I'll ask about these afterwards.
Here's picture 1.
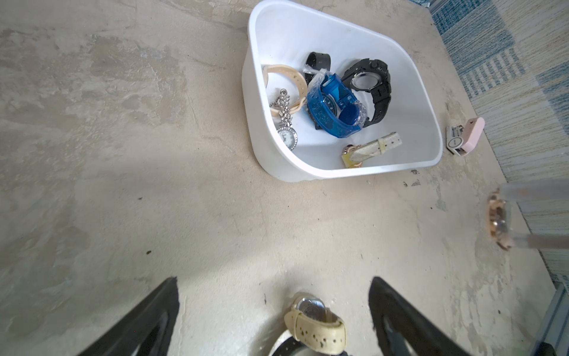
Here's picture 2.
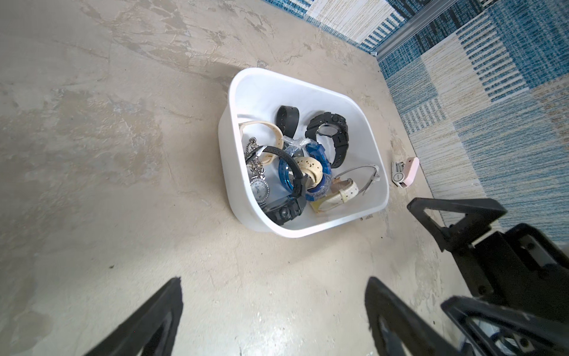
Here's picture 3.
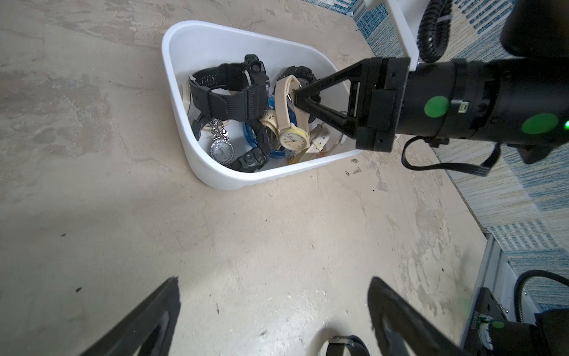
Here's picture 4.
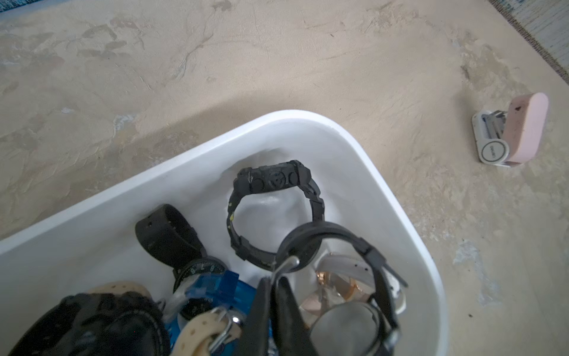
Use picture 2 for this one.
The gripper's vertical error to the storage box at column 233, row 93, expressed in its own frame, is 67 mm up.
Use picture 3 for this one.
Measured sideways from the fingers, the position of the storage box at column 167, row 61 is 88 mm left.
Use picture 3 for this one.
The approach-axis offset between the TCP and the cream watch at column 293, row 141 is 149 mm.
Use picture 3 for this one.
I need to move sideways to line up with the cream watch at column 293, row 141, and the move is 20 mm right.
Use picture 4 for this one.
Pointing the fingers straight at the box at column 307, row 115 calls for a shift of 21 mm right and 61 mm up.
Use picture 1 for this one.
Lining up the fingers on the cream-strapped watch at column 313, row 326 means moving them 27 mm right and 64 mm down.
